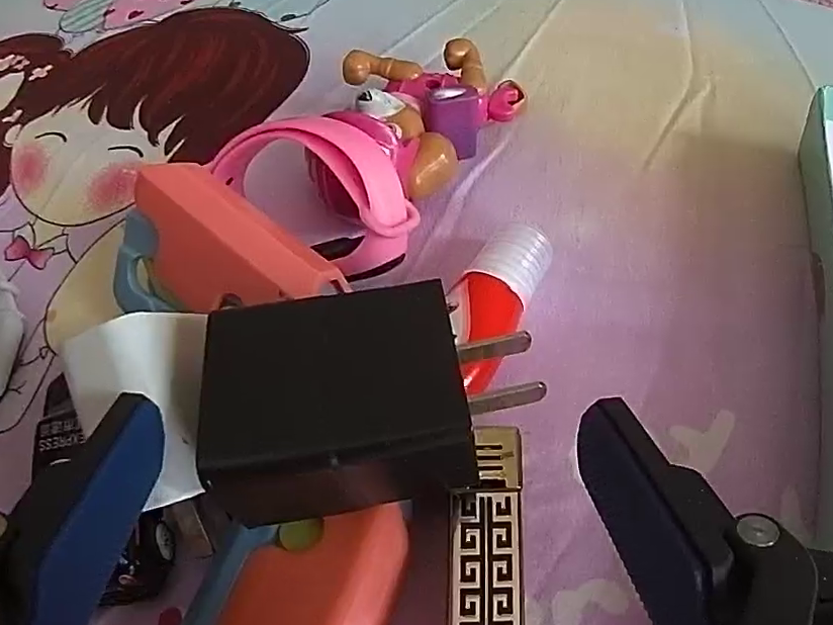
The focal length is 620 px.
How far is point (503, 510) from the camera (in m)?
0.119
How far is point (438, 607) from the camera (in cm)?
12.0
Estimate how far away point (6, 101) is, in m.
0.281
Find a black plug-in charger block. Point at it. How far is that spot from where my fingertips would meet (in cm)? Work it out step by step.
Where the fingertips would meet: at (370, 403), depth ≈ 12.9 cm
Black plug-in charger block: at (334, 405), depth ≈ 10.9 cm
Forward = object depth - fingertip depth = 10.9 - 12.9 = -2.0 cm
Right of the fingertips ≈ -0.7 cm
Down from the fingertips ≈ -0.5 cm
Straight-line distance = sqrt(forward^2 + right^2 + down^2) = sqrt((-2.0)^2 + (-0.7)^2 + (-0.5)^2) = 2.2 cm
